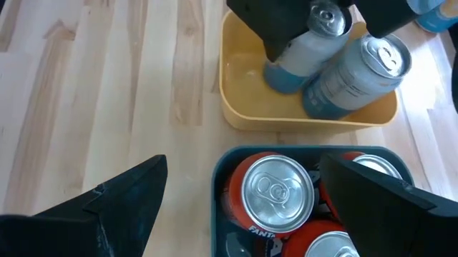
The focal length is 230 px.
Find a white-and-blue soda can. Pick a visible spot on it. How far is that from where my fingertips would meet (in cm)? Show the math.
Where the fingertips would meet: pixel (251, 167), depth ≈ 10.9 cm
White-and-blue soda can: pixel (366, 74), depth ≈ 21.7 cm
Ahead = object depth - fingertip depth = 21.7 - 10.9 = 10.8 cm
Right of the fingertips ≈ 12.0 cm
Down from the fingertips ≈ -6.9 cm
Straight-line distance = sqrt(ahead^2 + right^2 + down^2) = sqrt(10.8^2 + 12.0^2 + (-6.9)^2) = 17.6 cm
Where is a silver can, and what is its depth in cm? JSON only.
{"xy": [333, 245], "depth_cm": 16.0}
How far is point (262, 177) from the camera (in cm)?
16.7
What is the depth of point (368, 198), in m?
0.077
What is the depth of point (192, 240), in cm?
25.8
